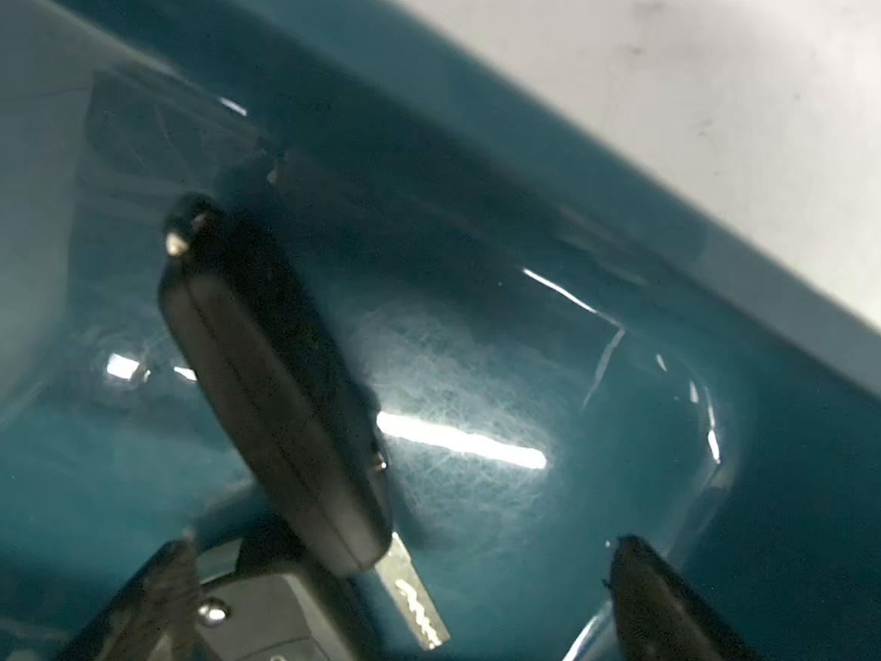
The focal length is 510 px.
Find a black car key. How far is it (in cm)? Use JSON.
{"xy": [255, 342], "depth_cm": 7.7}
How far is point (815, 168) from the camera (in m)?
0.115
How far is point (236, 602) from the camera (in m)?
0.108
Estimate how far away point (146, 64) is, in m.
0.087
